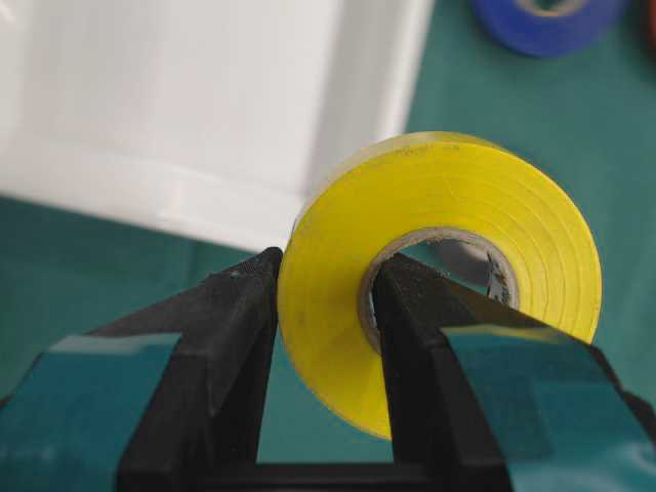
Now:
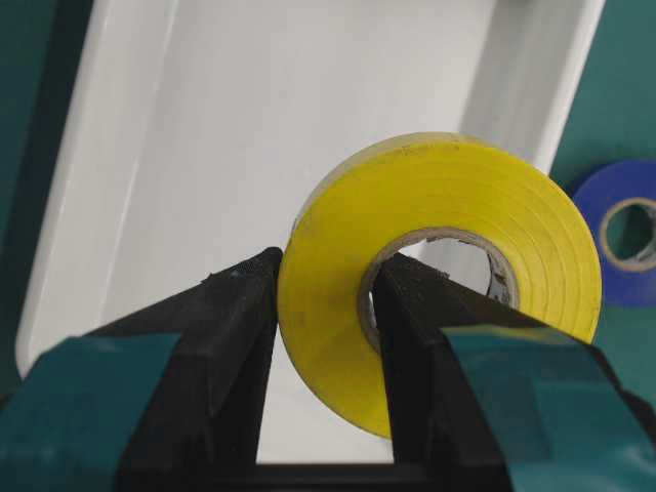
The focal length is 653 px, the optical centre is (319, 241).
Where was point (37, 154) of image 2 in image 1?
out of view
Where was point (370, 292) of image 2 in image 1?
moved
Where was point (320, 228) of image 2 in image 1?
moved
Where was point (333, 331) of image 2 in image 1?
moved
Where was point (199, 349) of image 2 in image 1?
on the gripper
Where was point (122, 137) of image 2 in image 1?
out of view
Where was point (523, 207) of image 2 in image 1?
moved
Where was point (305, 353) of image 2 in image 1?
moved
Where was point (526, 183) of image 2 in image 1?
moved
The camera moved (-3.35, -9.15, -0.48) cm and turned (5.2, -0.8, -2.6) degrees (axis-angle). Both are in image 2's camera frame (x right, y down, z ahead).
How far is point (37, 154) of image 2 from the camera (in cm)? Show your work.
Same point in image 1: out of view, so can't triangulate
Estimated depth ≈ 34.7 cm
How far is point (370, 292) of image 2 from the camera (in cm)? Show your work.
Same point in image 1: it moved, so can't triangulate
Estimated depth ≈ 14.2 cm
